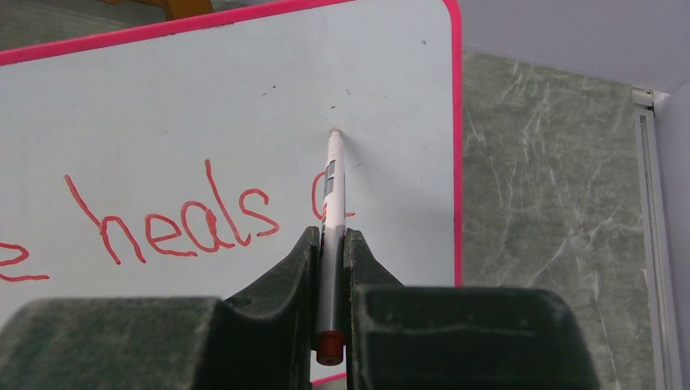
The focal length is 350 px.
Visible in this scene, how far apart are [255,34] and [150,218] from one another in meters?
0.120

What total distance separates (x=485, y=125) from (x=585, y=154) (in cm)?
13.2

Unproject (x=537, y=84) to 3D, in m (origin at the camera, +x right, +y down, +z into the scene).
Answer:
(0.259, -0.153, 0.489)

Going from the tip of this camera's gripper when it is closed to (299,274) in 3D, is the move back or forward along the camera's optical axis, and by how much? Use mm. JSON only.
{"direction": "back", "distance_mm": 52}

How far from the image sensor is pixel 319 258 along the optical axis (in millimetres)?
126

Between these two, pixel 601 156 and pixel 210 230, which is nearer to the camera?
pixel 210 230

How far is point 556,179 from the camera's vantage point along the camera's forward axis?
1.431ft

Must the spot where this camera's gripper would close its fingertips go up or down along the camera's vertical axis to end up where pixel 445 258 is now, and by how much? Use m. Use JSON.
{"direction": "down", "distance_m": 0.029}

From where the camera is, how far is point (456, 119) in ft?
0.663

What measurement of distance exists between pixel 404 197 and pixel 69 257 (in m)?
0.206

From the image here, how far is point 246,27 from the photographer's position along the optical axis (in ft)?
0.570

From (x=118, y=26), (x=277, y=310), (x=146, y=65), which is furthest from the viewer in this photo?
(x=118, y=26)

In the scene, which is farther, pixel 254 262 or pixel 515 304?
pixel 254 262

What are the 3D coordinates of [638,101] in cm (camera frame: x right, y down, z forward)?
(41.3, -13.2, 50.2)

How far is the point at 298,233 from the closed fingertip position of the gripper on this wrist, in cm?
8.1

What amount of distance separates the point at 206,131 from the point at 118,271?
0.113 meters

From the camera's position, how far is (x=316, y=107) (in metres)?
0.189

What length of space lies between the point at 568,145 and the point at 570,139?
12mm

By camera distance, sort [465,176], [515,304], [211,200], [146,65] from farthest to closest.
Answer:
[465,176] > [211,200] > [146,65] > [515,304]

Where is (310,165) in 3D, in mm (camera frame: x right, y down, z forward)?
(-24, -16, 203)

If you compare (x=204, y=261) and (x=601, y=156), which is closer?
(x=204, y=261)

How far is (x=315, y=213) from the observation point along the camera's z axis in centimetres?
21.9

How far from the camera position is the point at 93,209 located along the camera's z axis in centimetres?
19.6

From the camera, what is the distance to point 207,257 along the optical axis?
22.4cm

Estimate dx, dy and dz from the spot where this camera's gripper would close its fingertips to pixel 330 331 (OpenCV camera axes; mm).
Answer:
(0, 20, -50)

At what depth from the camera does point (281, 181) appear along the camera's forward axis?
205mm

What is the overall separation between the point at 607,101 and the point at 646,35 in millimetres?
86
